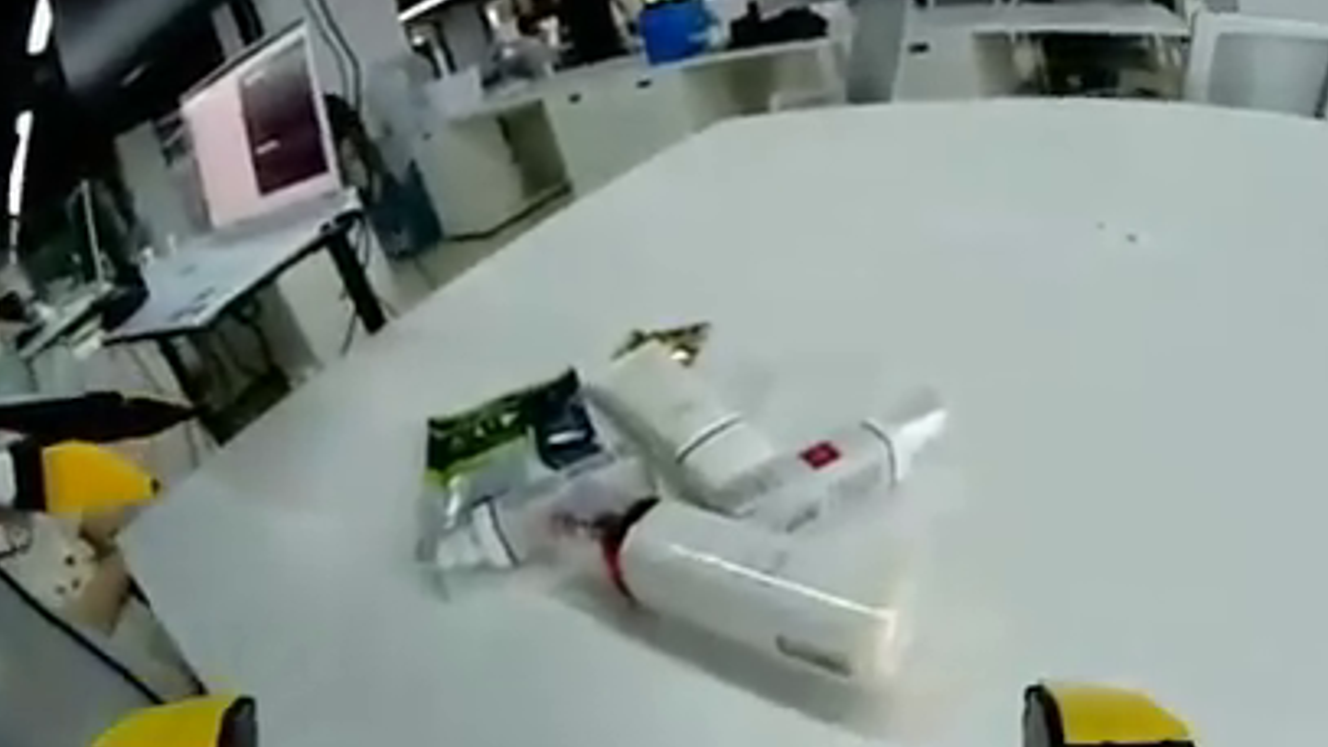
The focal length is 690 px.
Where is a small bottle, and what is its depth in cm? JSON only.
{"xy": [664, 402], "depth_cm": 39.0}
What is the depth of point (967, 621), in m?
0.239
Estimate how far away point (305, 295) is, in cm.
207.7
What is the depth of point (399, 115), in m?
3.711
